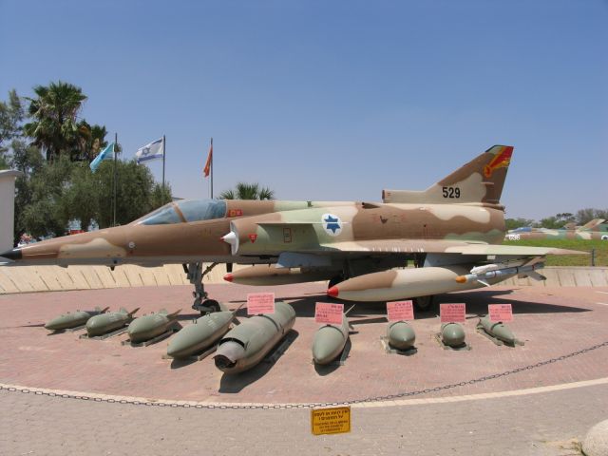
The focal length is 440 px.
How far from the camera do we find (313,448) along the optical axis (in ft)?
13.9

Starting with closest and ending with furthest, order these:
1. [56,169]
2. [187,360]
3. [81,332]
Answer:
[187,360] < [81,332] < [56,169]

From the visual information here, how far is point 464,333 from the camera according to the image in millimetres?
8258

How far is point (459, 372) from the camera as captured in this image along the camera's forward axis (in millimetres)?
6863

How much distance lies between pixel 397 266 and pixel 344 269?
1840 millimetres

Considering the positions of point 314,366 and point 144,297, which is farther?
point 144,297

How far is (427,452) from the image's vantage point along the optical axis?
13.5 ft

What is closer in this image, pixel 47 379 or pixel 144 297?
pixel 47 379

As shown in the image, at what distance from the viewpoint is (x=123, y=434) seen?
15.1 ft

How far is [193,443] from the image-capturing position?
4367 mm

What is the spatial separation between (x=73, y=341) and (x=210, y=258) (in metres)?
3.76

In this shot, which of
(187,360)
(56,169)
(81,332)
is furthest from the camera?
(56,169)

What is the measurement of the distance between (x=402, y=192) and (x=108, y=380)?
1097cm

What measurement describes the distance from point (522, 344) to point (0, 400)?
8646 millimetres

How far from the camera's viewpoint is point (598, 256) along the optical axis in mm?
25500

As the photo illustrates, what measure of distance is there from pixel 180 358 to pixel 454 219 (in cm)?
991

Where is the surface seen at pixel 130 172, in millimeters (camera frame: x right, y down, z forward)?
(-13628, -4368, 34656)

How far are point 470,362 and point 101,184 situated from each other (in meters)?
31.8

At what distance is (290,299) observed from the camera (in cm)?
1509

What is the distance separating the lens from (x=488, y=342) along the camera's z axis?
8.83m

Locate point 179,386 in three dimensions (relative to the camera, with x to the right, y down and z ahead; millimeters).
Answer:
(-1815, 2298, 6406)

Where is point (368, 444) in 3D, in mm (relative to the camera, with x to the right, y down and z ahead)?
(627, 2114, 4312)
